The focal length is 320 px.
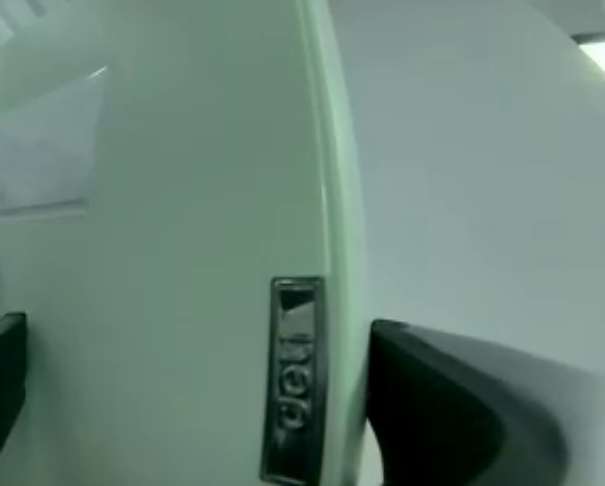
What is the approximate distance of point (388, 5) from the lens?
2.084ft

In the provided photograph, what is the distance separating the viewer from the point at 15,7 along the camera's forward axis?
3.175ft

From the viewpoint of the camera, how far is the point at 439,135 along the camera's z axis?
0.42 meters

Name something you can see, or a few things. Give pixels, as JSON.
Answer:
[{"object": "box", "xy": [173, 333]}]

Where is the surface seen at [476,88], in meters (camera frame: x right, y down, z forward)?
(0.269, -0.206, 0.444)

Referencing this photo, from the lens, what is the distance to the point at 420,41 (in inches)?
21.02

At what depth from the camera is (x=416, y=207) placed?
37.5 centimetres

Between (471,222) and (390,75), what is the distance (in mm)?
293

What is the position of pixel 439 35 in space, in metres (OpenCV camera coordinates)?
(0.280, -0.357, 0.529)

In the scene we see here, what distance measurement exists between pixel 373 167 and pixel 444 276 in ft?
0.53

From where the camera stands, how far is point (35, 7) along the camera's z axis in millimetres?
1001

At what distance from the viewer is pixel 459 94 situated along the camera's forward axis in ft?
1.46

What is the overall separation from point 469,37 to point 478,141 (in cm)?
26.6

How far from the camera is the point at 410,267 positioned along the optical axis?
343 millimetres

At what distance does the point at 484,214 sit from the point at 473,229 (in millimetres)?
23
